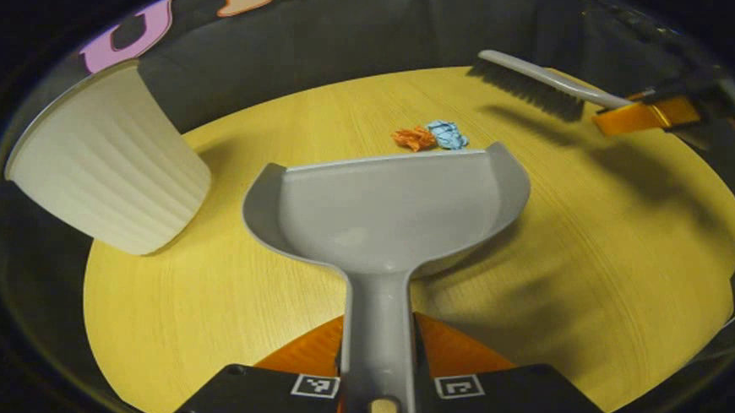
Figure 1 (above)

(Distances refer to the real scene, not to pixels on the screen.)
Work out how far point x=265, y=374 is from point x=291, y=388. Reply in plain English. As the crow flies, point x=265, y=374 to point x=291, y=388 is 1.2cm.
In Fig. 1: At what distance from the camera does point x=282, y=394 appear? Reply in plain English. The camera is separated from point x=282, y=394 by 5.8cm.
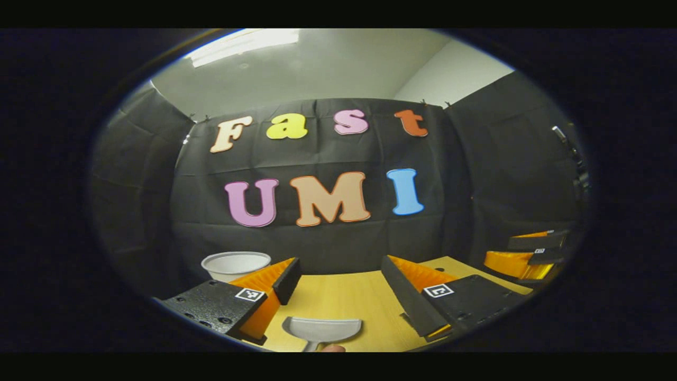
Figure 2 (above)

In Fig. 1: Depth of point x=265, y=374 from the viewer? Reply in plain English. The z-distance from the camera to point x=265, y=374 is 6.9cm.
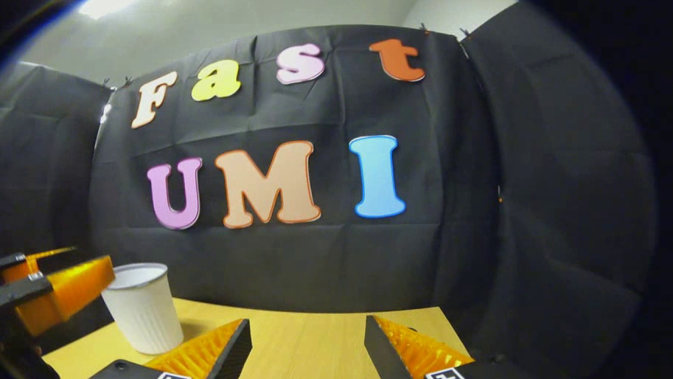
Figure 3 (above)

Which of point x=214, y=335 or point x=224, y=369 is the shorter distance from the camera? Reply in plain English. Point x=214, y=335 and point x=224, y=369 differ in depth, and the closer of them is point x=224, y=369.
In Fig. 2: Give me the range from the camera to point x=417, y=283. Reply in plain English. Point x=417, y=283 sits 7.9cm from the camera.
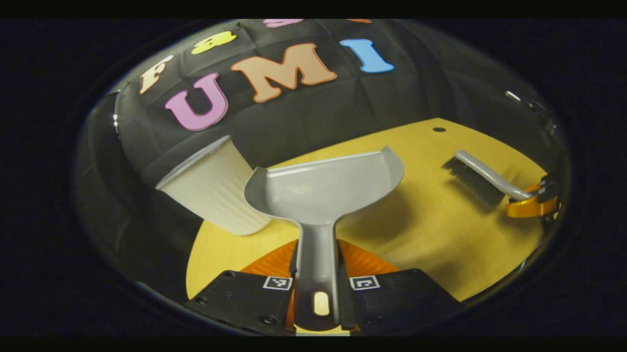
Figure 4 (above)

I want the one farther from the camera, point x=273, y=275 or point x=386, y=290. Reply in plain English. Of point x=273, y=275 and point x=386, y=290, the one sitting further away is point x=273, y=275.
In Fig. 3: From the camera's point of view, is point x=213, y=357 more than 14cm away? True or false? false
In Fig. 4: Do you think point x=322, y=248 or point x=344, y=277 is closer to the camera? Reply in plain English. Comparing how far point x=322, y=248 and point x=344, y=277 are from the camera, the nearer is point x=344, y=277.
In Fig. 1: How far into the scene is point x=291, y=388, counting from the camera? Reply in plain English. From the lens, point x=291, y=388 is about 6.2cm away.
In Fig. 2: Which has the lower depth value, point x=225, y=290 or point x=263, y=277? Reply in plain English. Out of point x=225, y=290 and point x=263, y=277, closest to the camera is point x=225, y=290.
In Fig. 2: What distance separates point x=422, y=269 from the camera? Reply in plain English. The depth of point x=422, y=269 is 9.3cm.
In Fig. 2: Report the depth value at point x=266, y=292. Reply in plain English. From the lens, point x=266, y=292 is about 7.2cm away.
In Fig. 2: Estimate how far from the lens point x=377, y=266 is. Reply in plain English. Judging by eye, point x=377, y=266 is 65.9cm from the camera.
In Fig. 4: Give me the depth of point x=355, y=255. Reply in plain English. The camera depth at point x=355, y=255 is 10.2cm.
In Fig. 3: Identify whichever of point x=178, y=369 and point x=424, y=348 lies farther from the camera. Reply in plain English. Of point x=178, y=369 and point x=424, y=348, the camera is farther from point x=424, y=348.
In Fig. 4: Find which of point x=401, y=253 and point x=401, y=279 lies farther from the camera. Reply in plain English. From the camera's viewpoint, the farther of point x=401, y=253 and point x=401, y=279 is point x=401, y=253.
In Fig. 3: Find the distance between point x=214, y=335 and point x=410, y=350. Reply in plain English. The actual distance between point x=214, y=335 and point x=410, y=350 is close to 9.7cm.
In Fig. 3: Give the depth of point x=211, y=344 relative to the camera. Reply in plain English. Judging by eye, point x=211, y=344 is 8.0cm from the camera.
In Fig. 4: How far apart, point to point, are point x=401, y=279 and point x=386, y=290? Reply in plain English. Point x=401, y=279 and point x=386, y=290 sit about 1.3cm from each other.
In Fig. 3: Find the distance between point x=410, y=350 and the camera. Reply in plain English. Measured from the camera, point x=410, y=350 is 8.3cm away.
